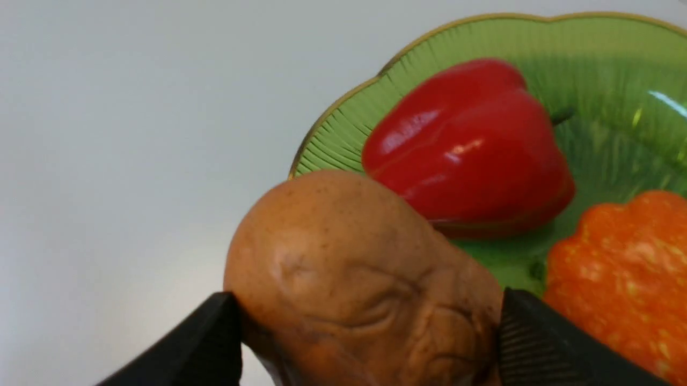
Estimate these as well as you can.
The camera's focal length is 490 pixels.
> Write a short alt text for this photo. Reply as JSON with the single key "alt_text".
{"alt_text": "A gripper at a brown, lumpy item beside a green scalloped dish holding a shiny red pepper and a bumpy orange item."}
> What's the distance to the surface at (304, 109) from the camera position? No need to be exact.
about 272 millimeters
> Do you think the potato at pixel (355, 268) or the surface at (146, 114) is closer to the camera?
the potato at pixel (355, 268)
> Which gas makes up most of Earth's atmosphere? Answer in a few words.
Nitrogen.
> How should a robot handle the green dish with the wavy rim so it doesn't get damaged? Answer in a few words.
Gently, without knocking or squeezing the rim.
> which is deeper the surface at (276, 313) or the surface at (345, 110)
the surface at (345, 110)
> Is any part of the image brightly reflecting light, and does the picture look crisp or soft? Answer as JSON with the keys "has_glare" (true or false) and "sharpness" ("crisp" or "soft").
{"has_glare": true, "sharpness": "soft"}
